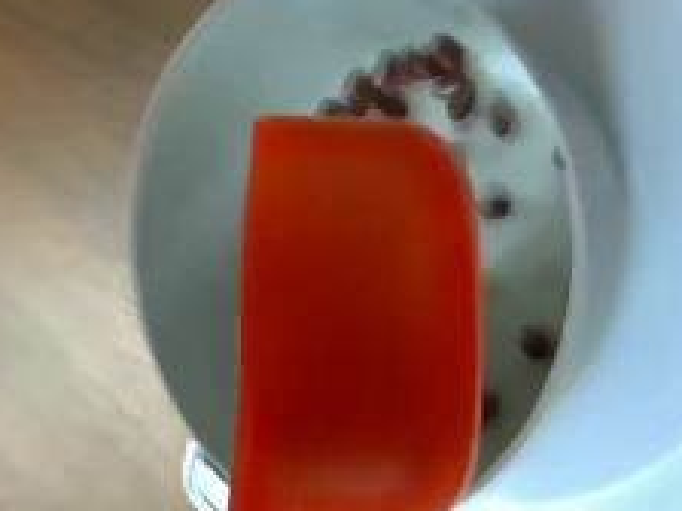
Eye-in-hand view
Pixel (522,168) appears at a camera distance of 22.7 cm.
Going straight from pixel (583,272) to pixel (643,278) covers 4.4 cm.
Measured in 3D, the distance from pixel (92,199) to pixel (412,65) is 19.5 cm.
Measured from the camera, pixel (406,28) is 23.2 cm away.
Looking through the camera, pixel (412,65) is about 23.9 cm away.
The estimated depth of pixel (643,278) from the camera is 21.1 cm.
